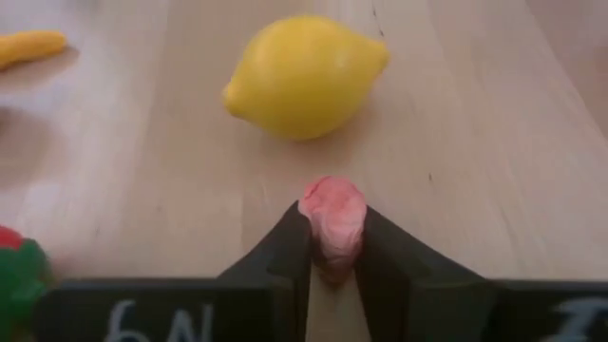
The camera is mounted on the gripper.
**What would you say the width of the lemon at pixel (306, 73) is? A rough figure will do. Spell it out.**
Five centimetres

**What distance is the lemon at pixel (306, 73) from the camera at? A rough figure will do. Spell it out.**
Ten centimetres

